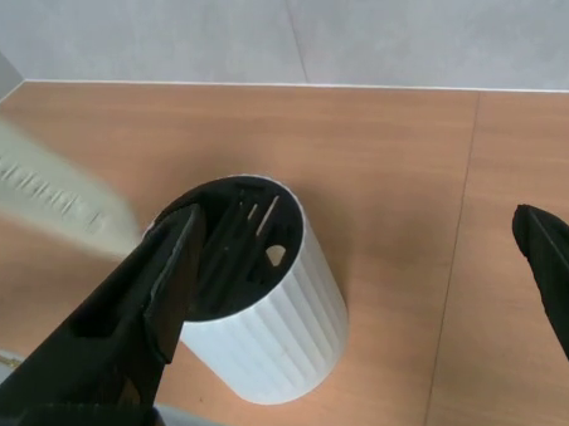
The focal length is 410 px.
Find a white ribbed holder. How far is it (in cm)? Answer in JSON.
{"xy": [271, 347], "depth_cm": 34.6}
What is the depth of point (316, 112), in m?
0.780
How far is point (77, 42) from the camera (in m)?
0.872
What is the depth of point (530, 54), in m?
0.607
